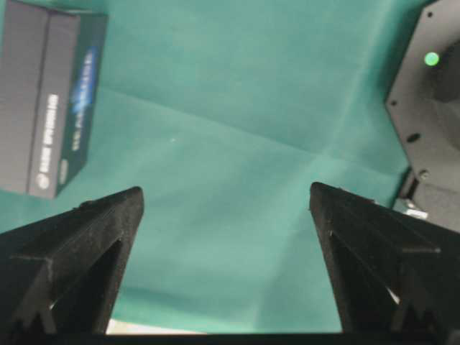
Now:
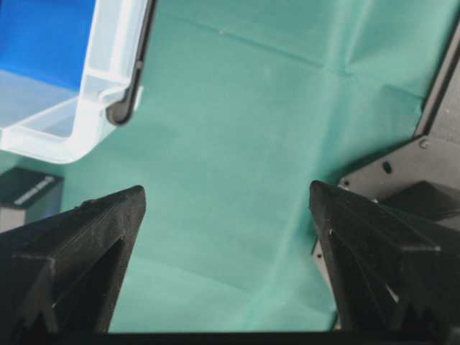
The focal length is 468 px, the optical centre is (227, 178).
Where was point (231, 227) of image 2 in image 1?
[295, 75]
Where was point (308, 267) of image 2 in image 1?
[376, 124]
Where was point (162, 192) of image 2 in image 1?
[219, 34]
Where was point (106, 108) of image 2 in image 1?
out of view
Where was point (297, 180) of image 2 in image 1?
[371, 16]
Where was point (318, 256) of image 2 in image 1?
[391, 104]
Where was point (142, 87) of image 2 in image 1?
out of view
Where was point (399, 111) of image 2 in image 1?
out of view
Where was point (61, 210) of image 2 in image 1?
[104, 55]
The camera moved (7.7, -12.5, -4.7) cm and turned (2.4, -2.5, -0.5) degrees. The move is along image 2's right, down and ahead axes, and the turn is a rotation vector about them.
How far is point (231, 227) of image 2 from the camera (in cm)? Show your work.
Same point in image 1: (295, 75)
Lens distortion: small
Without the rotation = (295, 75) rotated by (-2.4, 2.5, 0.5) degrees = (316, 95)
Parallax in y = 95 - 227 = -132 px
Pixels from centre = 95 - 178 = -83 px
Depth = (focal length * move down - pixels from centre * move ahead) / parallax = (468 * (-12.5) - (-83) * (-4.7)) / (-132) = (-5850 - 390.1) / (-132) = -6240.1 / (-132) = 47.3 cm
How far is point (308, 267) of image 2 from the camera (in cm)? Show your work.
Same point in image 1: (376, 124)
Lens distortion: small
Without the rotation = (376, 124) rotated by (-2.4, 2.5, 0.5) degrees = (399, 145)
Parallax in y = 145 - 267 = -122 px
Pixels from centre = 145 - 178 = -33 px
Depth = (focal length * move down - pixels from centre * move ahead) / parallax = (468 * (-12.5) - (-33) * (-4.7)) / (-122) = (-5850 - 155.1) / (-122) = -6005.1 / (-122) = 49.2 cm
